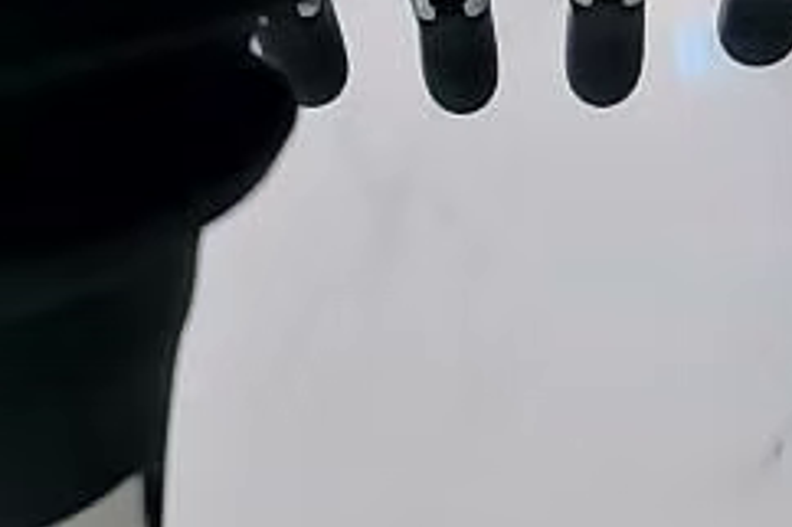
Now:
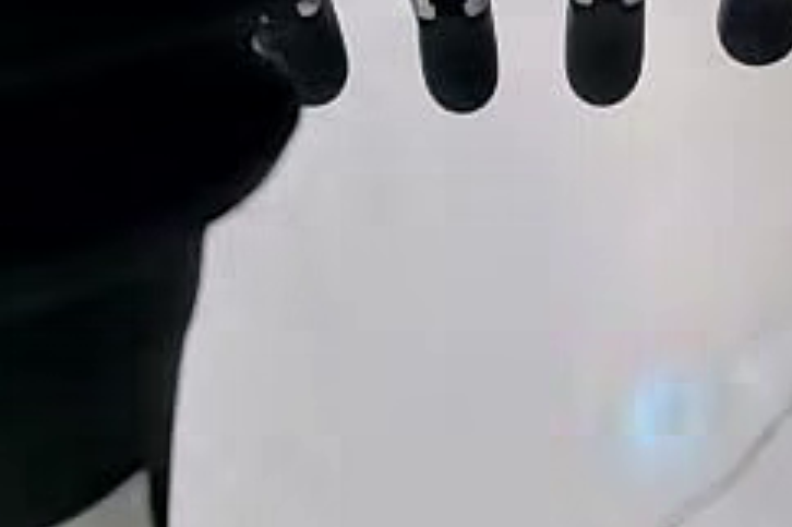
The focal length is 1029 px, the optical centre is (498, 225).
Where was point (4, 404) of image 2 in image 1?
on the gripper
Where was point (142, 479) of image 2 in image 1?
on the gripper
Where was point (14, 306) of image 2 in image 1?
on the gripper
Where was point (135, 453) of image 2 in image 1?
on the gripper
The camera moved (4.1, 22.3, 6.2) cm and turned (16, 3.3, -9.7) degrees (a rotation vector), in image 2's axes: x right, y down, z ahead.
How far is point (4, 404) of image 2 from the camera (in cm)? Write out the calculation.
In image 1: it moves with the camera, so can't triangulate
Depth ≈ 5.8 cm
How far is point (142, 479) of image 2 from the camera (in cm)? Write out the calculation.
In image 1: it moves with the camera, so can't triangulate
Depth ≈ 7.0 cm
